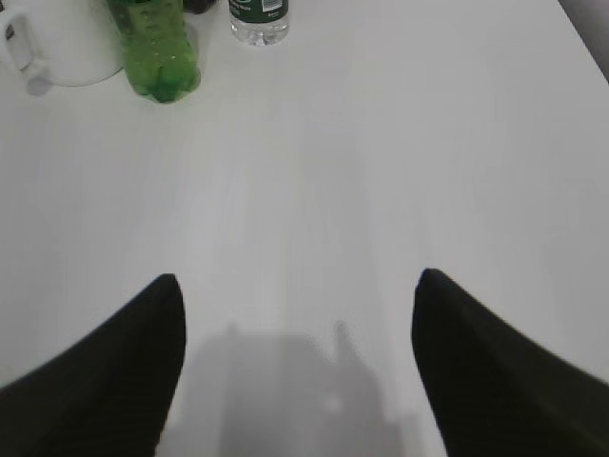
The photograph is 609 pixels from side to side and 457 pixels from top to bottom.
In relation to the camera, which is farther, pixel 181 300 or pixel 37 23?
pixel 37 23

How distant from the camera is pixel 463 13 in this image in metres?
0.461

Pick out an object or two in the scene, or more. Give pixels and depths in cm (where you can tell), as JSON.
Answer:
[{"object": "small clear water bottle", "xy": [259, 19]}, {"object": "sprite", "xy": [157, 48], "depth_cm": 36.6}, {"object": "white mug", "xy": [57, 43], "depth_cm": 37.4}]

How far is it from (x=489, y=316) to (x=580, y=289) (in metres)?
0.247

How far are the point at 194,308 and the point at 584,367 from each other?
23.3 centimetres

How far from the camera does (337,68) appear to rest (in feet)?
1.372

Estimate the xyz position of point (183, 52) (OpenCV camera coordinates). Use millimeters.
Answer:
(-100, -128, 380)

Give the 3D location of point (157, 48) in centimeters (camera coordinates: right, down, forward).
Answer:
(-11.6, -12.7, 36.6)

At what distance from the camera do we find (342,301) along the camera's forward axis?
0.294m

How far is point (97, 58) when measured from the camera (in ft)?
1.300

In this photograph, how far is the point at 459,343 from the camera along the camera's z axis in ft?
0.304

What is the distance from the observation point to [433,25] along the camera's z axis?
45.2cm

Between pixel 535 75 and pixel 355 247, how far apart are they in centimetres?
23.8

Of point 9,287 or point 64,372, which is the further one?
point 9,287

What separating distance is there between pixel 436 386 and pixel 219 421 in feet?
0.603

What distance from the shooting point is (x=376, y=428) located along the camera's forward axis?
25.3 cm

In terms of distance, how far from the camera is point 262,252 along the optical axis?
31.3cm
